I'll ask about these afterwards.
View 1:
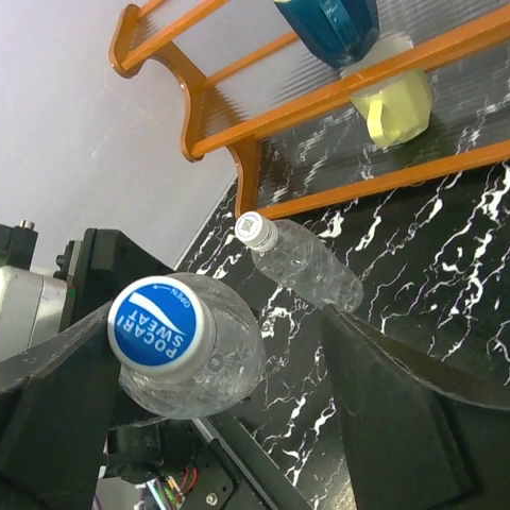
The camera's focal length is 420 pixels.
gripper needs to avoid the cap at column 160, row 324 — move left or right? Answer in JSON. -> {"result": "right"}
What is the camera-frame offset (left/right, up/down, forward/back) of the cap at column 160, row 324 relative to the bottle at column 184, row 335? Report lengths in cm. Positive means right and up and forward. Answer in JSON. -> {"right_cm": -0.7, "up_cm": 0.3, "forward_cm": 0.1}
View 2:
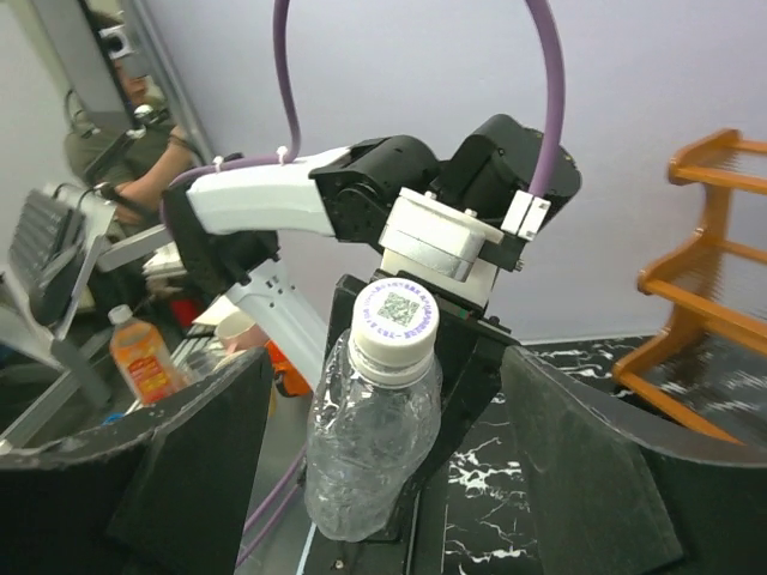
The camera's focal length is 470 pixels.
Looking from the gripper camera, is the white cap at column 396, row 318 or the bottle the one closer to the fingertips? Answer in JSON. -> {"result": "white cap"}
